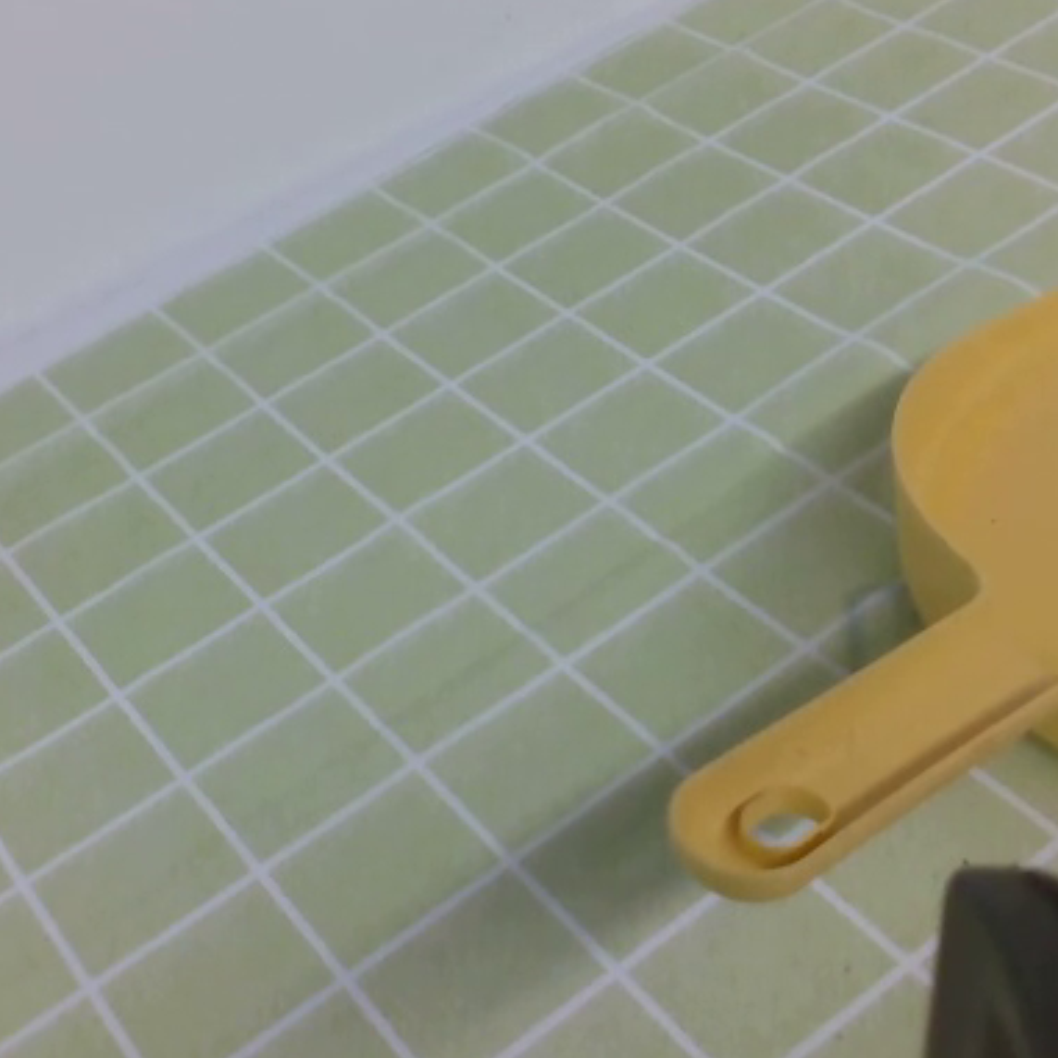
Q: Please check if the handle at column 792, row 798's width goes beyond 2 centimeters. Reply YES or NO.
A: YES
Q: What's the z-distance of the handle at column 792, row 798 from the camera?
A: Its depth is about 0.364 meters.
